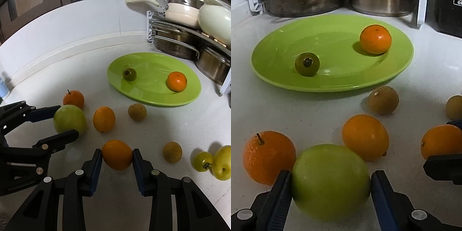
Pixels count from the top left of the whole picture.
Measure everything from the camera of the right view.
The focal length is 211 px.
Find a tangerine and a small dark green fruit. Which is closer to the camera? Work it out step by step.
Tangerine: at (375, 40), depth ≈ 24.7 cm
Small dark green fruit: at (307, 64), depth ≈ 22.2 cm
Depths: 22.2 < 24.7
Closer to the camera: small dark green fruit
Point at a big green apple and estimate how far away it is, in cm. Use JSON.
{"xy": [330, 182], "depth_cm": 10.5}
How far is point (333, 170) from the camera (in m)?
0.11
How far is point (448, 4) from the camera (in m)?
0.30
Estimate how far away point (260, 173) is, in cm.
13.7
